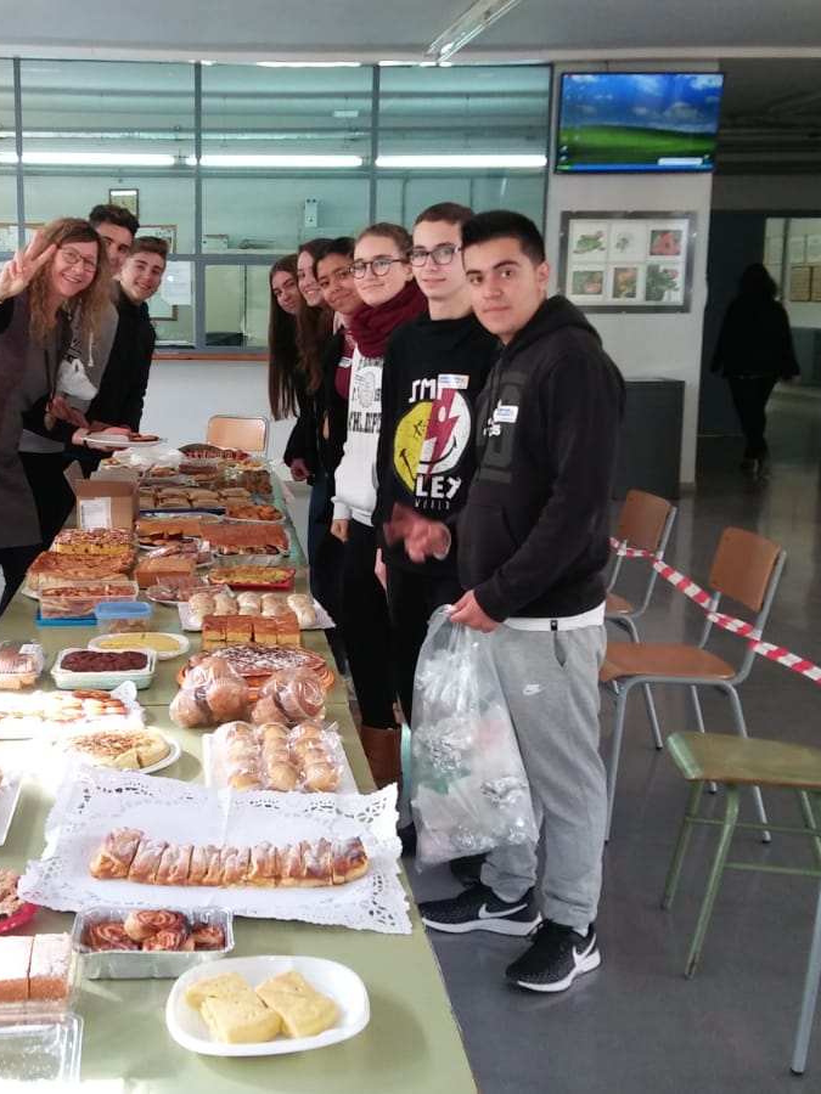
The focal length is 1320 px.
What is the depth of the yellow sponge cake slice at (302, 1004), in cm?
141.5
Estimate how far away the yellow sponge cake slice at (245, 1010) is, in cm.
138.8
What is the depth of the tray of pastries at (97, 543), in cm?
360.4
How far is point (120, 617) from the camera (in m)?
2.914
